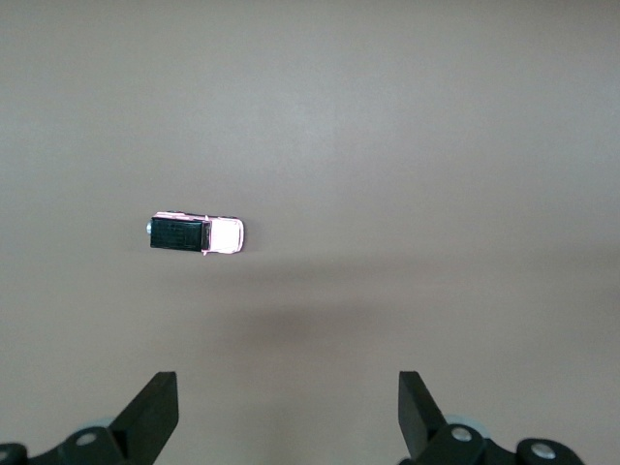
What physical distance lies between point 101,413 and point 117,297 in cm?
19.8

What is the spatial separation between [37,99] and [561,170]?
30.14 inches

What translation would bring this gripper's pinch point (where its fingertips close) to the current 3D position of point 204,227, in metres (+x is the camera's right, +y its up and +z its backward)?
(-0.140, 0.076, -0.357)

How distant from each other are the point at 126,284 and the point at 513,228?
59.5 cm

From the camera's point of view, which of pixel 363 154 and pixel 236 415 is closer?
pixel 363 154

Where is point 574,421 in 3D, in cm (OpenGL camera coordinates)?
(43.5, -30.8, -61.9)

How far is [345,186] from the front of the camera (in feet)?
1.81

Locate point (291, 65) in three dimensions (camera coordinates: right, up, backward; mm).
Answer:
(-31, 241, -525)

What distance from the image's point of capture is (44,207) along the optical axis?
549 millimetres

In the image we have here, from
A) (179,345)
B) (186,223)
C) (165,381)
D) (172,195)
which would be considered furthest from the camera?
(179,345)

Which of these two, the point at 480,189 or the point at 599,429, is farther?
the point at 599,429

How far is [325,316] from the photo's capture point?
0.58 m

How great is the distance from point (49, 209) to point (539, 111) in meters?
0.73

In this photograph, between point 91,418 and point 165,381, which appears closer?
point 165,381

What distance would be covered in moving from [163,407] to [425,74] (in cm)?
53.6

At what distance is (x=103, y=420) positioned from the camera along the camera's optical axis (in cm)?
59.9

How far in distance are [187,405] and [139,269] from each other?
0.23 metres

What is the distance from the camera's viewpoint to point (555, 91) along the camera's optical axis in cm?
53.7

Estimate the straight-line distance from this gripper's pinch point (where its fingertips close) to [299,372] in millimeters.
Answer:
458

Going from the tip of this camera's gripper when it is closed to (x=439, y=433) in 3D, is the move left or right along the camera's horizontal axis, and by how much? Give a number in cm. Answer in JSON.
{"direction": "right", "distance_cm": 4.7}

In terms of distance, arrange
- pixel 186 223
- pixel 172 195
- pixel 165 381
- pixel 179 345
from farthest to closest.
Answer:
1. pixel 179 345
2. pixel 172 195
3. pixel 186 223
4. pixel 165 381

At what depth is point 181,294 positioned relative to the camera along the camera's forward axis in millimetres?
573

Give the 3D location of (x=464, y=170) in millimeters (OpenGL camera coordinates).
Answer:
(224, 97, -552)

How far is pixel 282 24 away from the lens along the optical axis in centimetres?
51.6

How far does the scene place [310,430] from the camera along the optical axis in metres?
0.61

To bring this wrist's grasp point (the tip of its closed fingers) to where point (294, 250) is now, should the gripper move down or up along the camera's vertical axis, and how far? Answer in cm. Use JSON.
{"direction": "up", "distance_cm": 4.2}

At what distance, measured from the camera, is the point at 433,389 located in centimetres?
60.5
